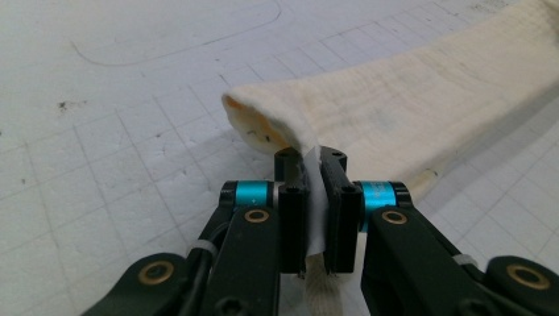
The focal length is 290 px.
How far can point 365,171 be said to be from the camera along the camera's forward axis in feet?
0.416

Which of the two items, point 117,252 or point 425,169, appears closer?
point 117,252

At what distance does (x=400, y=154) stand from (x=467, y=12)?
0.212 metres

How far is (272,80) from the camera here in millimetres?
173

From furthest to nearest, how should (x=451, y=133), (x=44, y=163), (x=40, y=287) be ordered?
1. (x=451, y=133)
2. (x=44, y=163)
3. (x=40, y=287)

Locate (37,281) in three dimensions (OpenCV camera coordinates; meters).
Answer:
(-0.084, 0.042, 0.098)

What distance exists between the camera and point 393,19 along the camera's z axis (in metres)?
0.235

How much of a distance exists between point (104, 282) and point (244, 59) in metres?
0.140

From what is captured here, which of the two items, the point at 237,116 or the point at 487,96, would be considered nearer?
the point at 237,116

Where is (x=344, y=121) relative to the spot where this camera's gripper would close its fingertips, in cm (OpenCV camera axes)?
(2.5, -2.7, 3.7)

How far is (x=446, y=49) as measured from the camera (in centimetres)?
19.6

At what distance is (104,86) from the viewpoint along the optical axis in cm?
15.5

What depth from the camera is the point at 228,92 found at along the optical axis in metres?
0.116

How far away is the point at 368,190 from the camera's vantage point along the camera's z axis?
8.3 cm

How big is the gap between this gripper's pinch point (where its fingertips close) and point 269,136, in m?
0.022

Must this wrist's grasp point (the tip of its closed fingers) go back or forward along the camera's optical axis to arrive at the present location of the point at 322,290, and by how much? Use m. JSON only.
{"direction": "back", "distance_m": 0.025}

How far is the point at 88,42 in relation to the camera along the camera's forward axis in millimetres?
175

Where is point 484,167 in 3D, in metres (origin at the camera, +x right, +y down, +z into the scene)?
(0.109, 0.005, 0.151)

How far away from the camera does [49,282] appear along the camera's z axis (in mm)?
98

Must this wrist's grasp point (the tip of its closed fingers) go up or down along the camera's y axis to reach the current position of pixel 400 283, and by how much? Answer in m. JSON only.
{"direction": "down", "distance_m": 0.017}

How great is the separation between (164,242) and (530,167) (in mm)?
189

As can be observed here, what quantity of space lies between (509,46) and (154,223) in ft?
0.846

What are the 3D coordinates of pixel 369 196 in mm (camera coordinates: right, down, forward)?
(26, 11, 82)

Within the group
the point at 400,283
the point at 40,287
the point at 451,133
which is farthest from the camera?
the point at 451,133

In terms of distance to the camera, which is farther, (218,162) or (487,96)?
(487,96)

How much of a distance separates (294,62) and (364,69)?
4.4 centimetres

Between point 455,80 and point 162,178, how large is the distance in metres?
0.181
